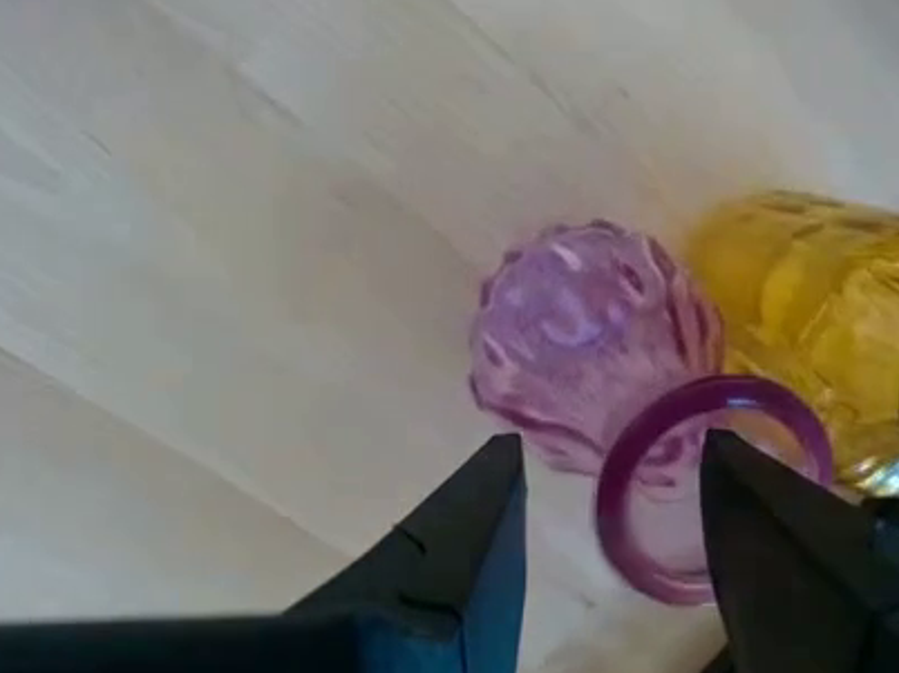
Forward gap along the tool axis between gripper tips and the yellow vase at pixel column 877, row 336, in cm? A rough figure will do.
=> ~3 centimetres
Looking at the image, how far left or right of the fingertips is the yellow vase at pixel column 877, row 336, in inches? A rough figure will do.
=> Right 2 inches
